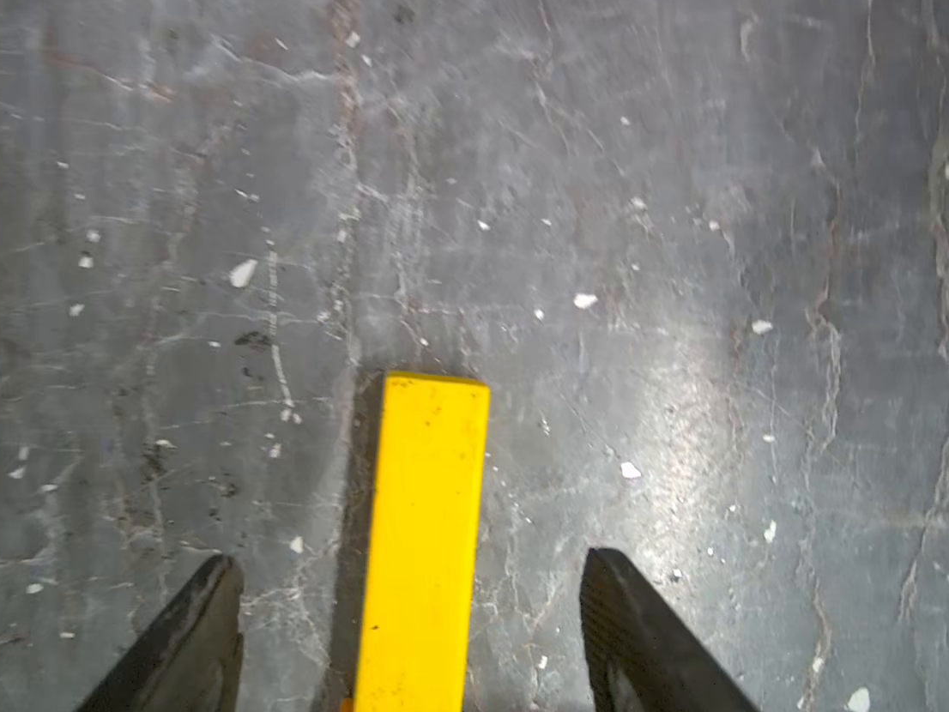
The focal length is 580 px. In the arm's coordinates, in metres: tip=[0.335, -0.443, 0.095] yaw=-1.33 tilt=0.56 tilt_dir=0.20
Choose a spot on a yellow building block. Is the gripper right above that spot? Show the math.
Yellow building block: at (434, 416)
Where the gripper would land: (405, 489)
Error right in the image ≈ 0.009 m
Error up in the image ≈ 0.018 m
Image right, in the arm's axes = (cos(yaw), sin(yaw)) = (cos(-1.33), sin(-1.33)) = (0.238, -0.971)
Image up, in the arm's axes = (-sin(yaw), cos(yaw)) = (0.971, 0.238)
Move = error right * image right + error up * image up = 0.009 * (0.238, -0.971) + 0.018 * (0.971, 0.238) = (0.020, -0.004) m
Goal = tip + move = (0.335, -0.443) + (0.020, -0.004) = (0.355, -0.447) m
Distance to move = sqrt(0.020^2 + (-0.004)^2) = 0.02040 m
Lined up (within 0.02 m)? 0.02040 >= 0.02, so no
